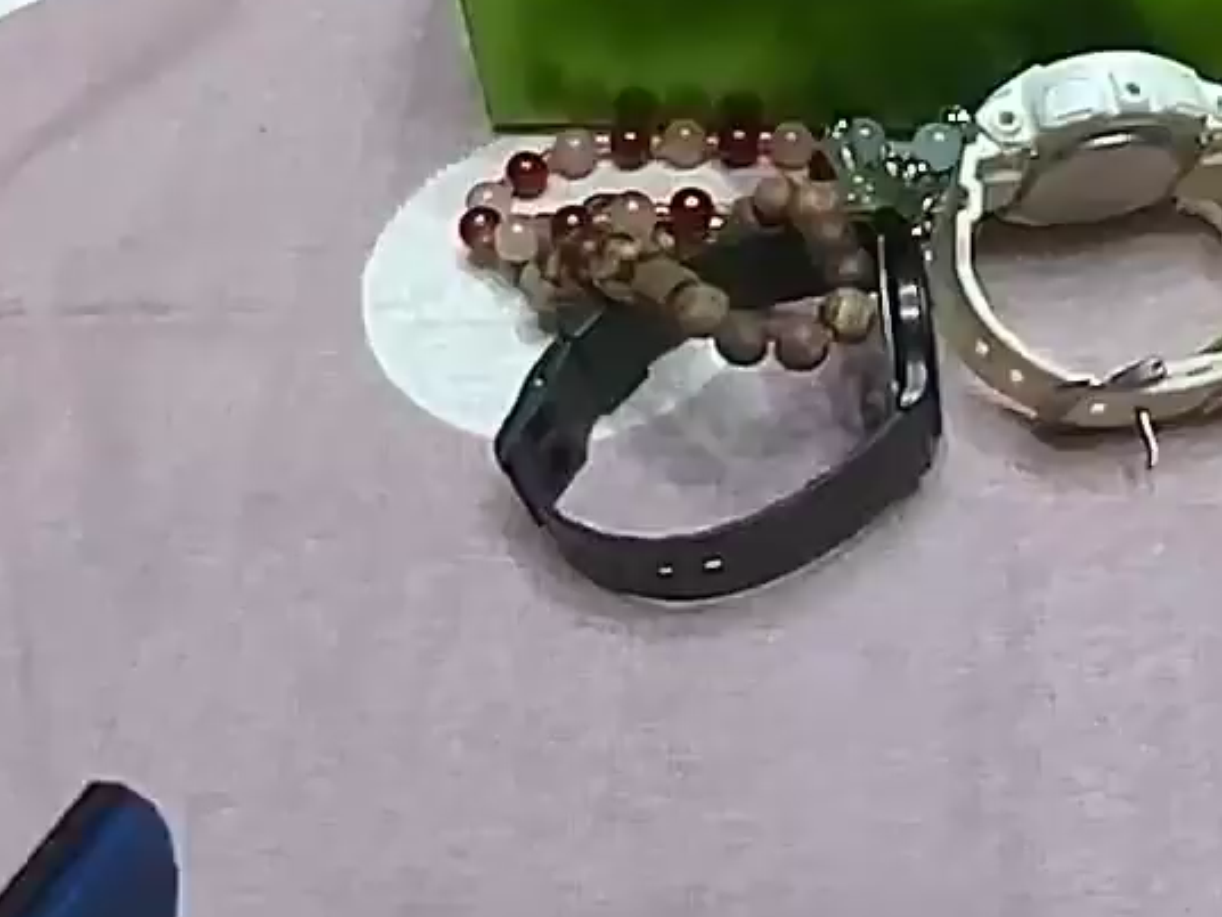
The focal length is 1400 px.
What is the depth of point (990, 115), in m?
0.218
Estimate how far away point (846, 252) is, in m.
0.209
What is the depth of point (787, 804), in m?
0.195
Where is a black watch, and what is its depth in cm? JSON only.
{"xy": [593, 372], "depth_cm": 22.3}
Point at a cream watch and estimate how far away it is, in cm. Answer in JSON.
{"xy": [1100, 135], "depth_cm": 21.7}
